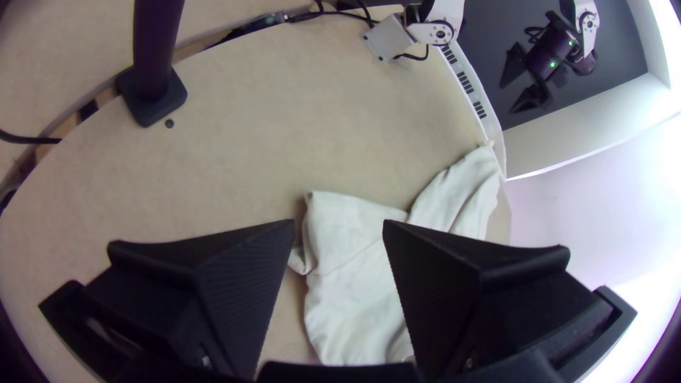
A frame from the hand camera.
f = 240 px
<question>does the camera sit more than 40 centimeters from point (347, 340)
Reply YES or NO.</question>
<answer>NO.</answer>
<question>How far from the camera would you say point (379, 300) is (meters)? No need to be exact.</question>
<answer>0.22 meters.</answer>
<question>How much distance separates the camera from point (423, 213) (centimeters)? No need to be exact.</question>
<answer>29 centimeters.</answer>
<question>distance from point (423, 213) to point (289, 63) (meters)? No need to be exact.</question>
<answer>0.24 meters.</answer>
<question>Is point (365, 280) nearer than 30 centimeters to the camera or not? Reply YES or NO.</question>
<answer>YES.</answer>
